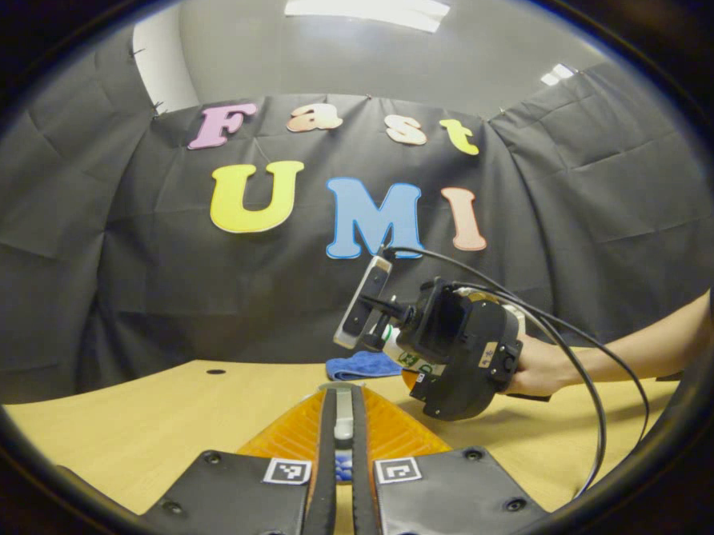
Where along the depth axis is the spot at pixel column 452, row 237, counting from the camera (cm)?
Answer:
94.6 cm.
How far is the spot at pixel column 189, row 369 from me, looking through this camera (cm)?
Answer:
61.8 cm.
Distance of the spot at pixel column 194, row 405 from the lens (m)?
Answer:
0.356 m.
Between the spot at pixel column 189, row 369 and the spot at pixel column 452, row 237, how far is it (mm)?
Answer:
1067 mm.
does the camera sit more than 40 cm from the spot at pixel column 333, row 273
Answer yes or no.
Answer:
Yes.
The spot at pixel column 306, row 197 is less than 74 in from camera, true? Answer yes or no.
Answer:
Yes.
